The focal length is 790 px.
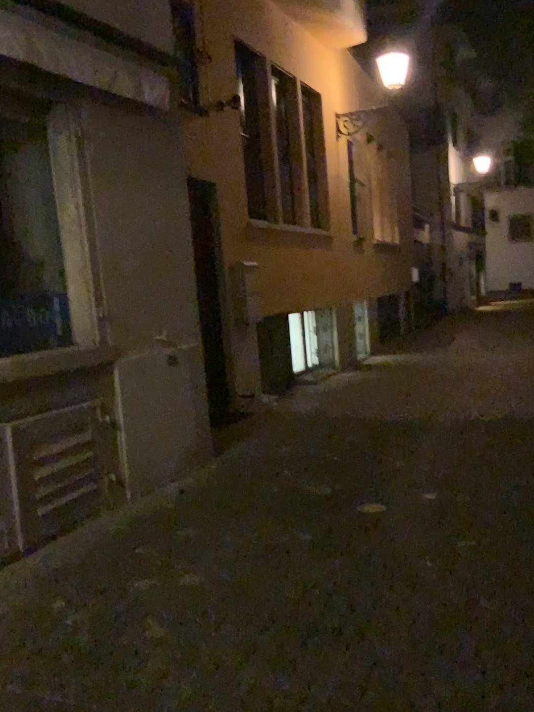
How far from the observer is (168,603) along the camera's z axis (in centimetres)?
367

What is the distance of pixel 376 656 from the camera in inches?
122

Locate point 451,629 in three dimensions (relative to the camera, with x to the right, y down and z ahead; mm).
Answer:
(775, 1156, 3290)

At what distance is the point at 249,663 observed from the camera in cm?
308

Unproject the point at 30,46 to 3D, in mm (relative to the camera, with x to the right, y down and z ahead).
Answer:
(-1299, -1699, 4431)

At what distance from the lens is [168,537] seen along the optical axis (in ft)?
15.1

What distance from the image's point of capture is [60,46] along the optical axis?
4.66 m

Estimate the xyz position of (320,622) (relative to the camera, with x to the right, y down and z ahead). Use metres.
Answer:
(0.24, 1.17, 3.41)

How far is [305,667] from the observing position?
119 inches

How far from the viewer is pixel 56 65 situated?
465cm

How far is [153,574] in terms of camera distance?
405 cm

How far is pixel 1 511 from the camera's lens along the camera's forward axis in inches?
169
